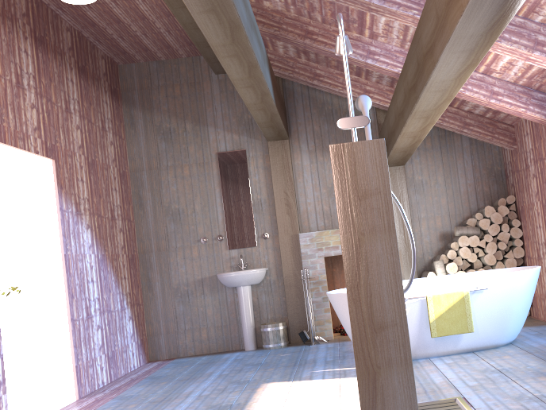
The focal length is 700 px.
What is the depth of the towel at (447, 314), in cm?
590.1
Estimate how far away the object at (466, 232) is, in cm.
832.4
